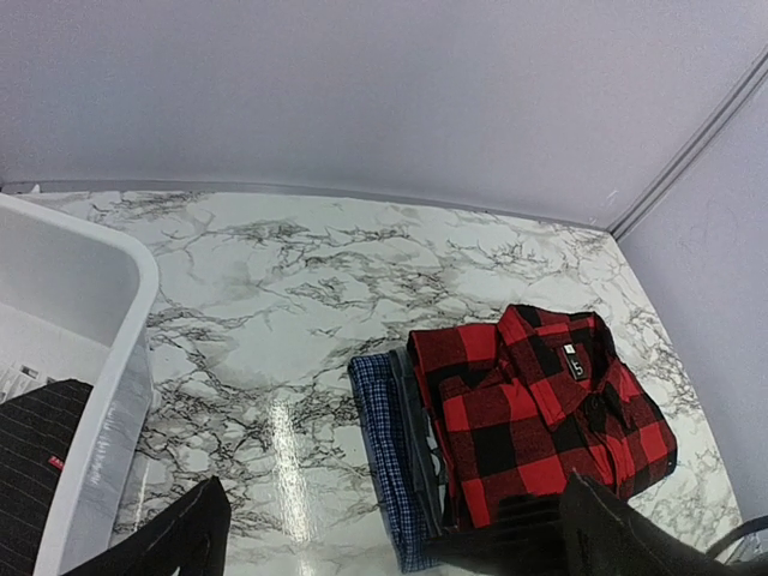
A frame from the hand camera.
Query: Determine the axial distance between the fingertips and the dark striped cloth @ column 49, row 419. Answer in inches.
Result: About 3.6 inches along the axis.
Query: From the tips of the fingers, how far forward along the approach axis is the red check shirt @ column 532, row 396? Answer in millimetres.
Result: It's 185 millimetres.
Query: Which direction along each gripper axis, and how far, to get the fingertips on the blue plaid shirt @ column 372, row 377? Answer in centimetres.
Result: The TCP reaches the blue plaid shirt @ column 372, row 377 after a tool-frame translation of 2.0 centimetres to the left, 14.8 centimetres down and 26.0 centimetres forward.
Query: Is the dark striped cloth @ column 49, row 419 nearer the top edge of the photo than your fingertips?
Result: Yes.
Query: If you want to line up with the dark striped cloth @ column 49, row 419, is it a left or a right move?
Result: Left, as far as I can tell.
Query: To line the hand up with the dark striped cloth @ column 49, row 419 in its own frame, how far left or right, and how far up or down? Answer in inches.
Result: It's 9.8 inches to the left and 3.2 inches down.
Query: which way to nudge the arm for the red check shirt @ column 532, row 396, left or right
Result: Easy: right.
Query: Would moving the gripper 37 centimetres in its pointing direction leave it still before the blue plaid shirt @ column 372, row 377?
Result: no
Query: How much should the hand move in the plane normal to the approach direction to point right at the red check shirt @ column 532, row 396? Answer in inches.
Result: Aligning the claw with the red check shirt @ column 532, row 396 in the gripper frame takes 4.4 inches to the right and 4.6 inches down.
